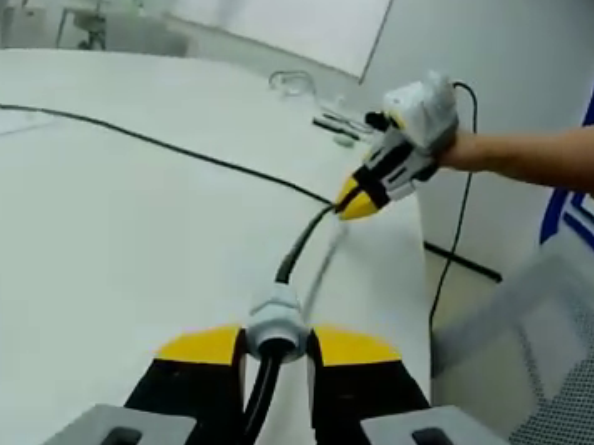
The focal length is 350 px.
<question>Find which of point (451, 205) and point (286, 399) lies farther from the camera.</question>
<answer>point (451, 205)</answer>
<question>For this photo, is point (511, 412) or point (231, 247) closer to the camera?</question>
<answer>point (511, 412)</answer>
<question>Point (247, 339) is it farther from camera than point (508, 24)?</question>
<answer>no</answer>
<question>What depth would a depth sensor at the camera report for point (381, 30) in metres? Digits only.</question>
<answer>2.058</answer>
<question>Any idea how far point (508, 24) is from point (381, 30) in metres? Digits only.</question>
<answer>0.913</answer>
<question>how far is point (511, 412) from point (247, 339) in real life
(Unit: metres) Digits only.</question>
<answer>0.232</answer>
